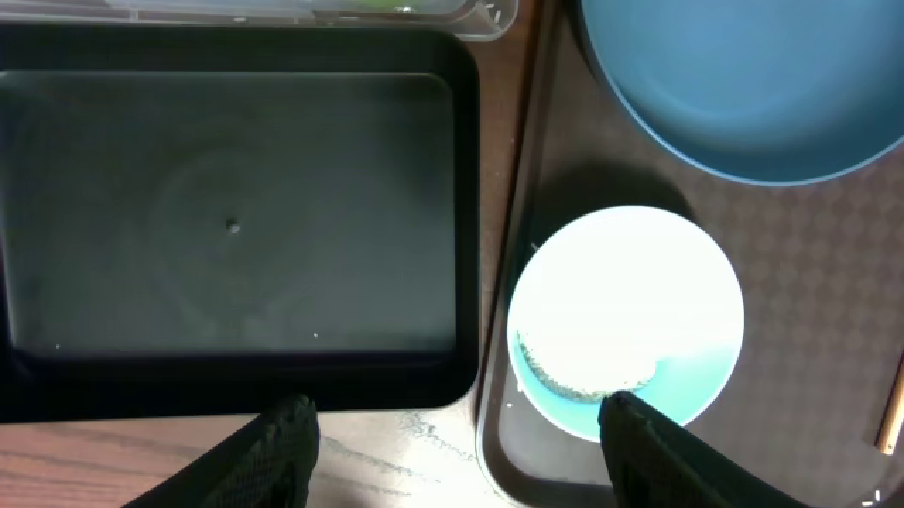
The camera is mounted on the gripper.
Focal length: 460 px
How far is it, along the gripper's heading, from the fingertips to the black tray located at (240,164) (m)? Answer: Estimated 0.179 m.
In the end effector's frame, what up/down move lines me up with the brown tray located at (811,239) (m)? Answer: Move the gripper 0.041 m down.
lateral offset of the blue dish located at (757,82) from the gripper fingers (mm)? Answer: Approximately 176 mm right.
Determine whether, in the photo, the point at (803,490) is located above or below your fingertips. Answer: In the photo, the point at (803,490) is below the fingertips.
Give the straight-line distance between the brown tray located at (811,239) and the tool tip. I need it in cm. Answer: approx 28.9 cm
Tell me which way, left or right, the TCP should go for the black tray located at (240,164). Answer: For the black tray located at (240,164), it's left.
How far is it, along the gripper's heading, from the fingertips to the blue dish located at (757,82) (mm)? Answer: Close to 212 mm.
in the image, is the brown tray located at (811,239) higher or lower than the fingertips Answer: In the image, the brown tray located at (811,239) appears higher than the fingertips.
